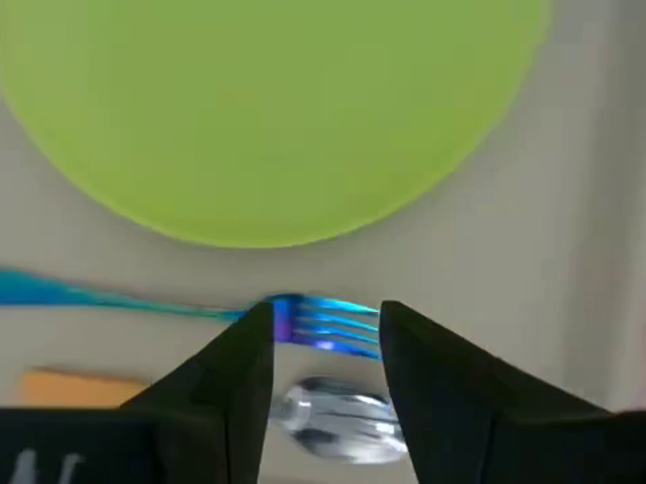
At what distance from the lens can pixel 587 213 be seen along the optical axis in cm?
21.4

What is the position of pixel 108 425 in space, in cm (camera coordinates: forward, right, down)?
(3.4, -1.8, 1.5)

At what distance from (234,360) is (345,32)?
0.562ft

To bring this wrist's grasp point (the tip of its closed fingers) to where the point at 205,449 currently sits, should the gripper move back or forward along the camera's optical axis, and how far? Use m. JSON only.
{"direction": "back", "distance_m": 0.061}

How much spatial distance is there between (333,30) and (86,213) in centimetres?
14.4

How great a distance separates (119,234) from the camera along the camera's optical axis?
0.668 ft

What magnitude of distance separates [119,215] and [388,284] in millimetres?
134

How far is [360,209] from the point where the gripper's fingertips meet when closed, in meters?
0.096

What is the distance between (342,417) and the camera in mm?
215

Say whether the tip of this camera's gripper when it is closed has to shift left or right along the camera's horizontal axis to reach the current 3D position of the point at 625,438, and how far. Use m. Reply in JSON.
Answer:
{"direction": "right", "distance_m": 0.026}

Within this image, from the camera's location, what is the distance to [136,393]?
0.678 feet

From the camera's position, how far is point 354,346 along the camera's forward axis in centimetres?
21.3

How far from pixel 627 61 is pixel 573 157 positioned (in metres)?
0.048

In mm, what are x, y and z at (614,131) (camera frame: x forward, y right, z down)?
(210, 132, -50)

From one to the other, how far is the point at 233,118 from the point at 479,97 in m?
0.108

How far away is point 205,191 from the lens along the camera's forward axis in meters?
0.196

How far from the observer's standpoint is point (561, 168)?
0.695 ft

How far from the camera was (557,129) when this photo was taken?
210mm

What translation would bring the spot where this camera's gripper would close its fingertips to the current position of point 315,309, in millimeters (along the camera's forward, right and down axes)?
(100, -5, 13)

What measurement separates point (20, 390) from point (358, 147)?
0.205m

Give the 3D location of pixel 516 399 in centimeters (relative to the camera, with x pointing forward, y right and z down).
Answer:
(6.3, 2.6, 2.2)

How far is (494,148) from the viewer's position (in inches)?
8.25
